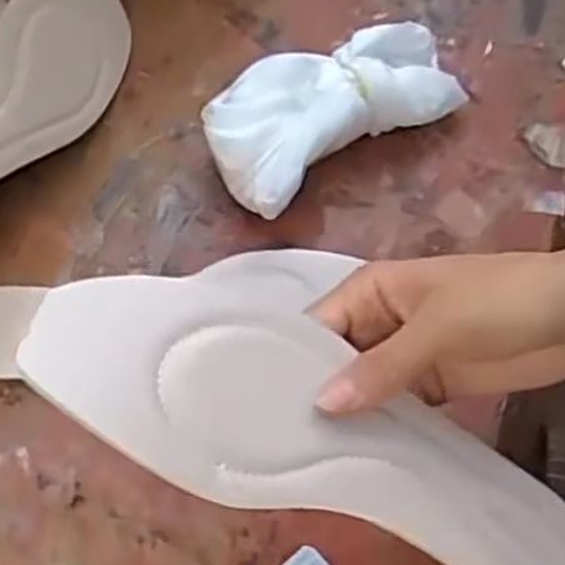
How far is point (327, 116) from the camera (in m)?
0.46
